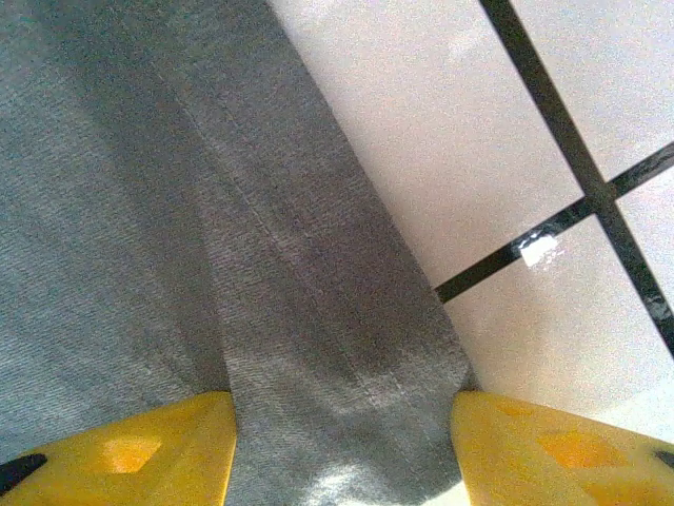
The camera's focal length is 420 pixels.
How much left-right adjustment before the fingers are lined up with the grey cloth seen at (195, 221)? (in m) left: 0.029
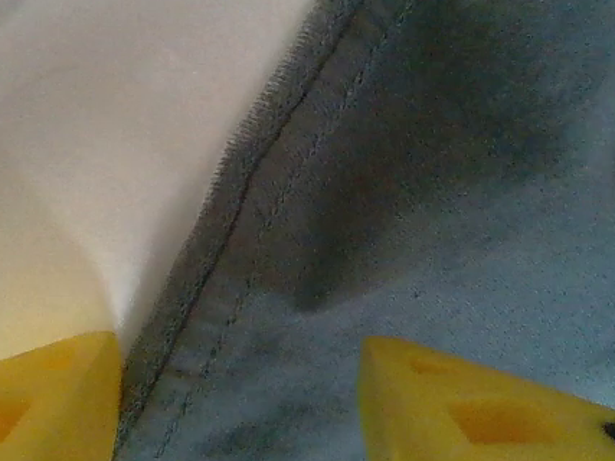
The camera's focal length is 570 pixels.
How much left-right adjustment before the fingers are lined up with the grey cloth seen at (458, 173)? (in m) right: 0.040
